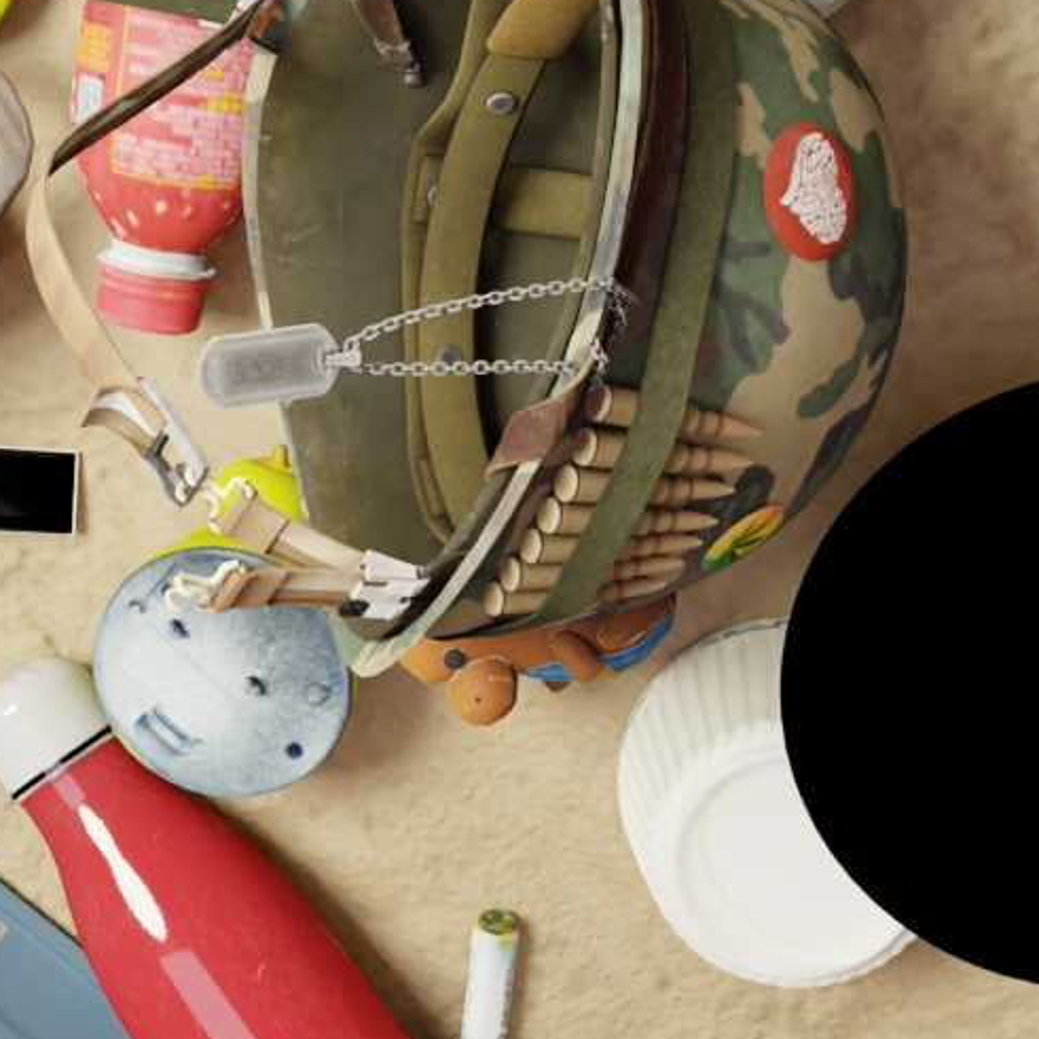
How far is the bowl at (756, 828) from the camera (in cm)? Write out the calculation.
Edge pixels: (692, 645), (833, 985)
Physical size ≈ 11.5 cm
Size in pixels = sqrt((833 - 692)^2 + (985 - 645)^2) = 368 px
Focal length ≈ 1940 px
Distance from the camera = focal length * physical size / size in pixels = 1940 * 11.5 / 368 = 60.6 cm
